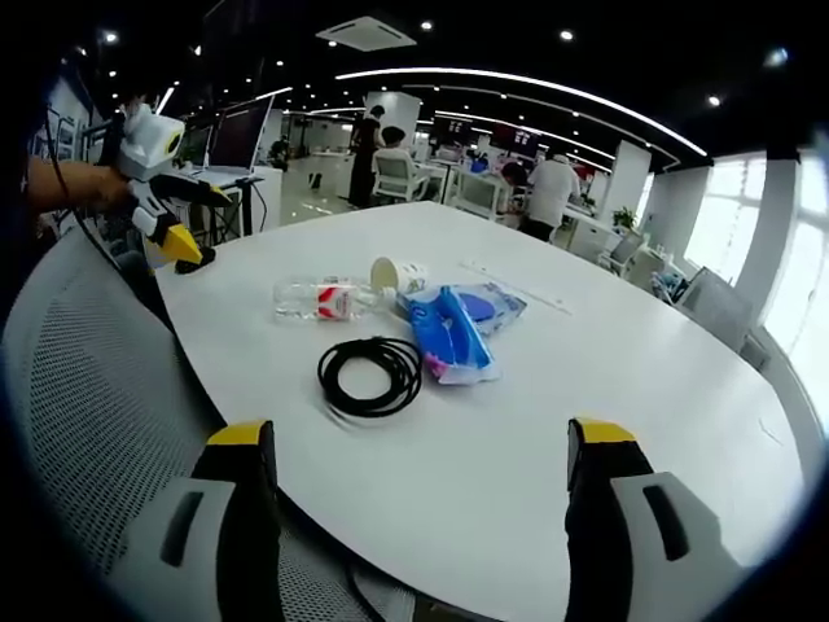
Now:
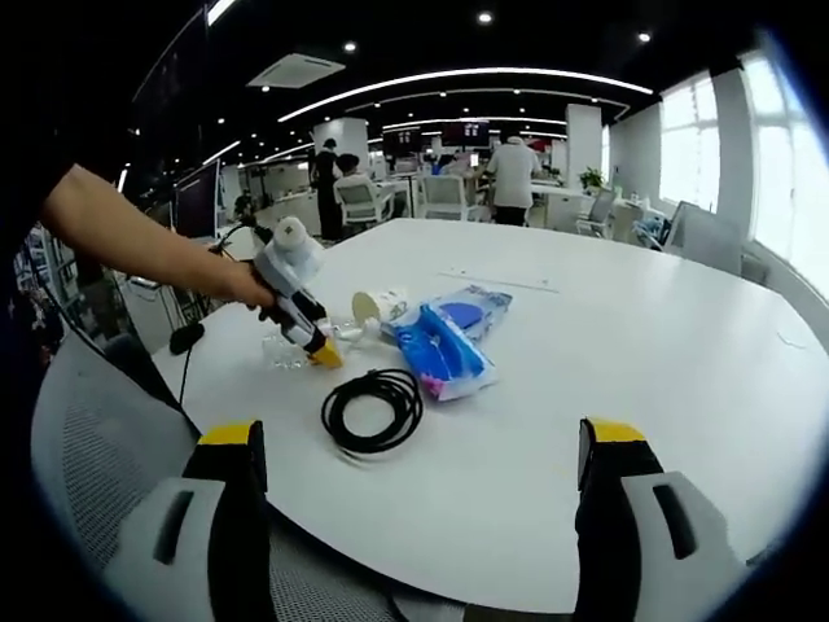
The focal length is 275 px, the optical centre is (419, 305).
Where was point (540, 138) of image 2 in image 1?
[585, 165]
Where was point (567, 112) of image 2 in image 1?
[619, 148]
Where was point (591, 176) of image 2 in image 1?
[624, 216]
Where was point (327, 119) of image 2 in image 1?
[383, 89]
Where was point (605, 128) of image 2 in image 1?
[650, 175]
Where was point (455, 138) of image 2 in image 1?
[504, 141]
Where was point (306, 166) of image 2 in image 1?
[350, 128]
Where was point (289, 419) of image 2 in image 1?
[283, 363]
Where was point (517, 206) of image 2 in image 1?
[546, 223]
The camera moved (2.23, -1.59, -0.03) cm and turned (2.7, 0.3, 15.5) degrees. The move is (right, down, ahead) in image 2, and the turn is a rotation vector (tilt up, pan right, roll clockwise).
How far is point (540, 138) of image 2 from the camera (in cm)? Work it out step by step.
Match in image 1: (585, 165)
Lens distortion: too large to triangulate
Estimated depth ≈ 483.2 cm
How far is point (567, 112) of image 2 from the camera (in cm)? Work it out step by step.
Match in image 1: (619, 148)
Lens distortion: too large to triangulate
Estimated depth ≈ 382.6 cm
